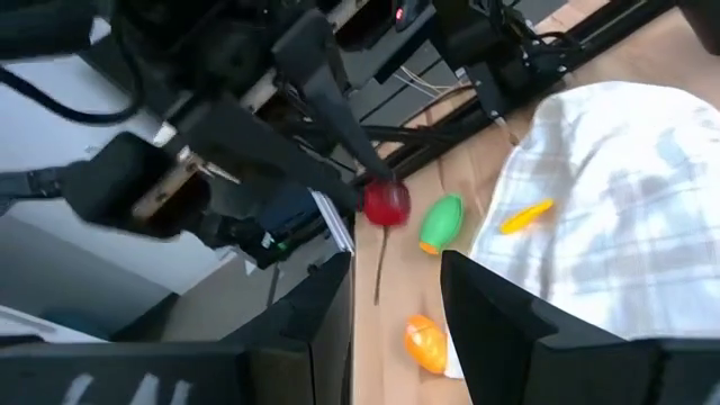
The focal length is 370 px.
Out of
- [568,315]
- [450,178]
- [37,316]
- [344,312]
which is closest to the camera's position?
[568,315]

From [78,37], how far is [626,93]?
18.51 inches

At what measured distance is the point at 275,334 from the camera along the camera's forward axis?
0.197ft

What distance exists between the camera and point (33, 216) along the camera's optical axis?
2.978 m

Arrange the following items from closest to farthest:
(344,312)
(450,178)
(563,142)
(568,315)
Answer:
(568,315), (344,312), (563,142), (450,178)

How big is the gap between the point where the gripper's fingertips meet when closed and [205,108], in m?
0.109

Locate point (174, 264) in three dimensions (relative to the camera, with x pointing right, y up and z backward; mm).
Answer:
(-1852, -602, -3519)

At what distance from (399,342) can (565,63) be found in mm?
449

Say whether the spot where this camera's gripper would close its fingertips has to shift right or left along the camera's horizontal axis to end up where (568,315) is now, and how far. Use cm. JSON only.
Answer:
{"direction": "right", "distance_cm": 2.6}

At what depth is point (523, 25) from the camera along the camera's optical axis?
1.712 feet

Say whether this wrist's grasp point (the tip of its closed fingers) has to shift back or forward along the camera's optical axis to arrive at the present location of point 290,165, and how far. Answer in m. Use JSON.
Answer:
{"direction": "forward", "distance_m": 0.057}

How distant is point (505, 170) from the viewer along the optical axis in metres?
0.484

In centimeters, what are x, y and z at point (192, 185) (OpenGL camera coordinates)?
(-9.3, 1.0, -19.6)

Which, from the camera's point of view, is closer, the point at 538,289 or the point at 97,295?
the point at 538,289

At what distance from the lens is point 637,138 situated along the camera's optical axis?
0.371 m

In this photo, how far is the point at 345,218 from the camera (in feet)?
2.356

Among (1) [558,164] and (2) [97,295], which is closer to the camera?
(1) [558,164]

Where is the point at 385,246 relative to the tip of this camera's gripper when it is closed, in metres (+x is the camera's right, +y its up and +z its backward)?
(0.021, -0.053, -0.487)

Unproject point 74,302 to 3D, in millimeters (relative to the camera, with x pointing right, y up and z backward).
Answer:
(-2789, -950, -3457)

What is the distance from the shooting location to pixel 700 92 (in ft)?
1.258

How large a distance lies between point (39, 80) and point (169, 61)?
2.939 m

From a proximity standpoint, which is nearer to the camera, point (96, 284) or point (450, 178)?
point (450, 178)

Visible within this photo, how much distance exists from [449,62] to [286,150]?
42.2 cm

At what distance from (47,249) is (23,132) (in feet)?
4.523

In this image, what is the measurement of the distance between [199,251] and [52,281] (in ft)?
4.335

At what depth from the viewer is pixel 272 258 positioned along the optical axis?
2.712ft

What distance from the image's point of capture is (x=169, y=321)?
369.1cm
